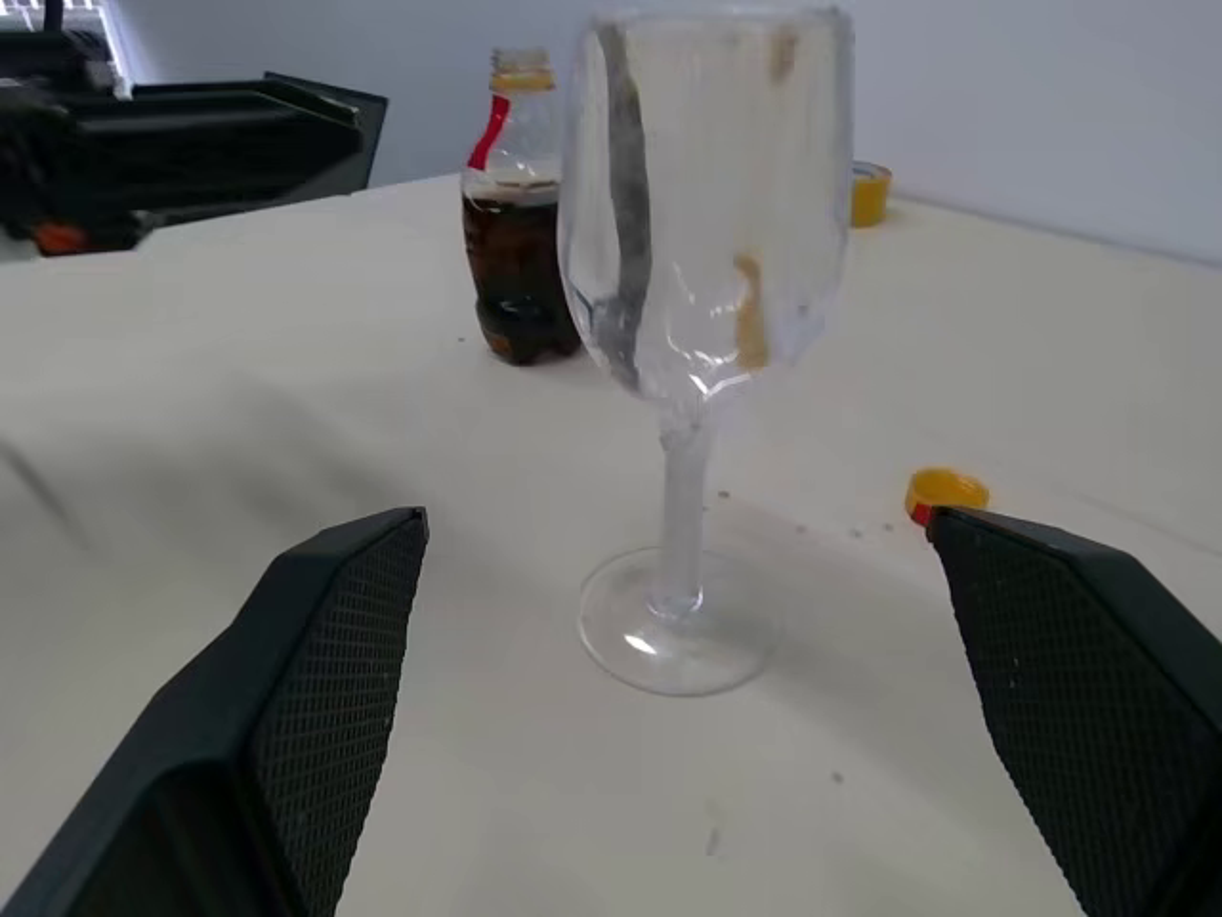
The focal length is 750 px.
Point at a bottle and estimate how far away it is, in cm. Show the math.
Location: (510, 180)
Opposite edges: (499, 50), (529, 362)
Apparent size = √((529 - 499)² + (362 - 50)²) = 313 px
Physical size ≈ 15.0 cm
Distance from the camera = focal length · physical size / apparent size = 750 · 15.0 / 313 = 35.9 cm
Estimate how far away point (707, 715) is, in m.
0.220
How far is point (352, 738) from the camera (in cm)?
7.3
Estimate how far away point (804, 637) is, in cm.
24.5
